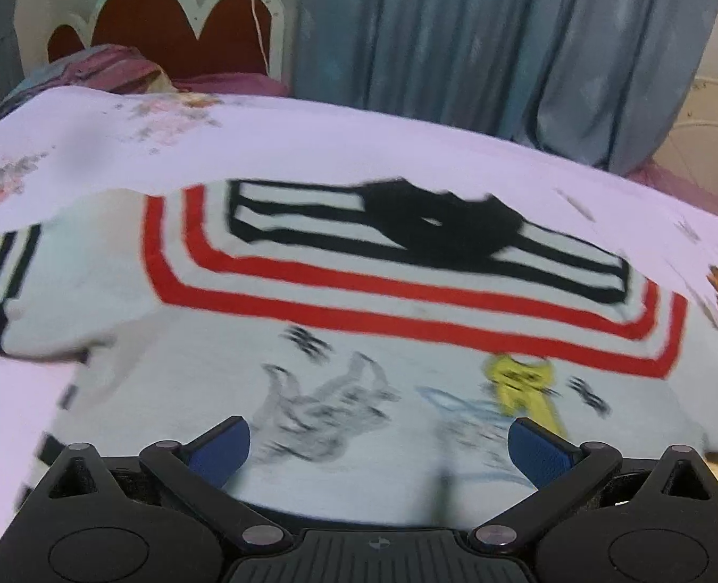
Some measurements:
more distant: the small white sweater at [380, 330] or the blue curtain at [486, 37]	the blue curtain
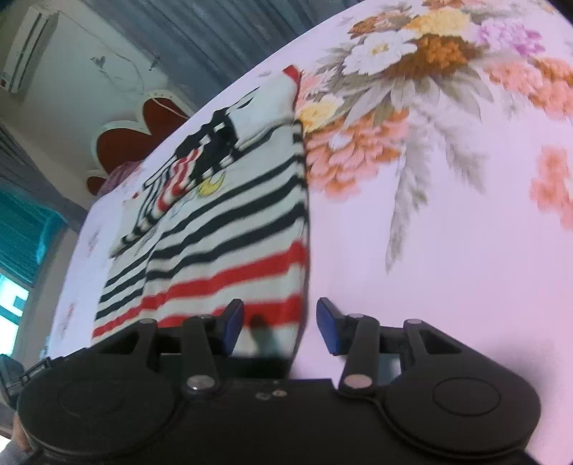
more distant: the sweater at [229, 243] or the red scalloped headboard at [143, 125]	the red scalloped headboard
